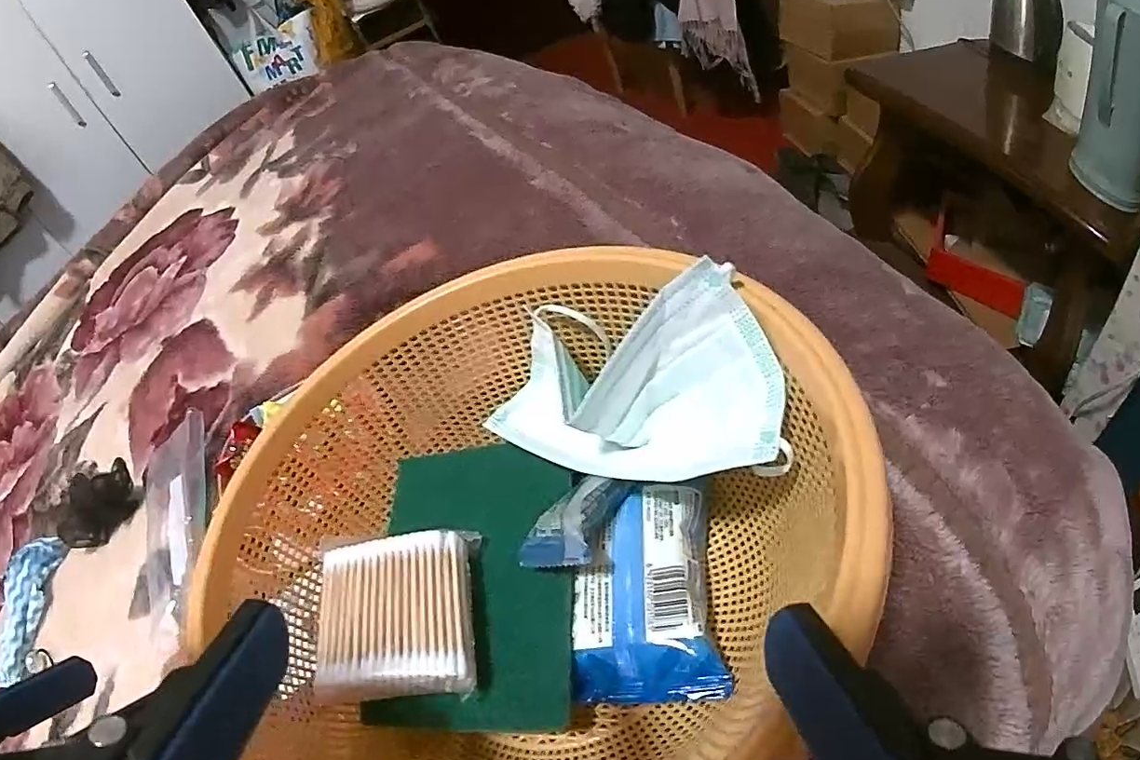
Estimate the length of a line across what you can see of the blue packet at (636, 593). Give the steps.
Actual size ~ 5.6 cm
Endpoints: (574, 596), (706, 591)
Size in pixels = sqrt((706 - 574)**2 + (596 - 591)**2) = 132 px
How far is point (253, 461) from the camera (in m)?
0.26
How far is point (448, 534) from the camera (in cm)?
25.4
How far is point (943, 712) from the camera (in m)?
0.17
